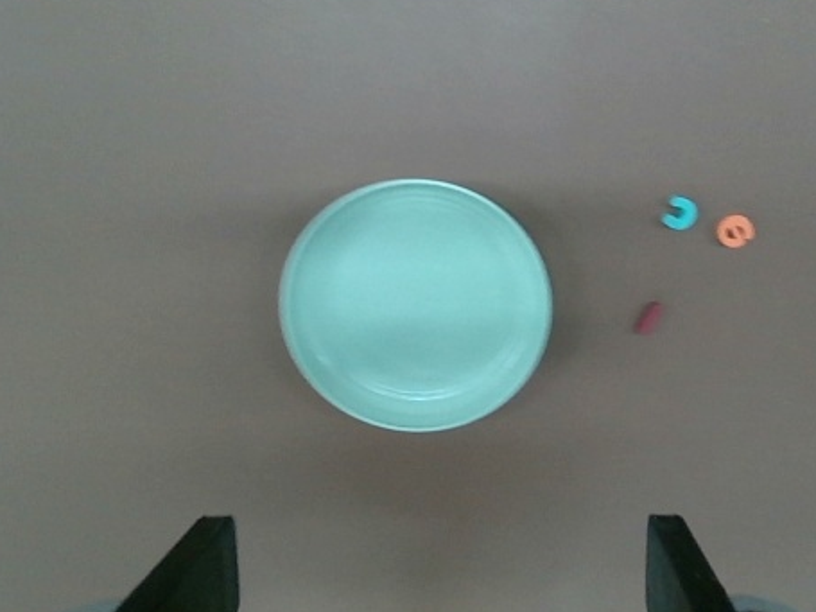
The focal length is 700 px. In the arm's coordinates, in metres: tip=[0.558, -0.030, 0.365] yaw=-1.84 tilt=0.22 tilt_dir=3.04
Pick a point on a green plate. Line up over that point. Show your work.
Green plate: at (413, 288)
Spot straight below the gripper: (454, 205)
Gap right in the image: about -0.034 m
Gap up in the image: about -0.064 m
Image right, in the arm's axes = (cos(yaw), sin(yaw)) = (cos(-1.84), sin(-1.84)) = (-0.266, -0.964)
Image up, in the arm's axes = (-sin(yaw), cos(yaw)) = (0.964, -0.266)
Move = gap right * image right + gap up * image up = -0.034 * (-0.266, -0.964) + (-0.064) * (0.964, -0.266) = (-0.053, 0.050) m
Target = tip + move = (0.558, -0.030) + (-0.053, 0.050) = (0.505, 0.020) m
Distance to move = sqrt((-0.053)^2 + 0.050^2) = 0.073 m
Already lined up (within 0.02 m)? 0.073 >= 0.02, so no
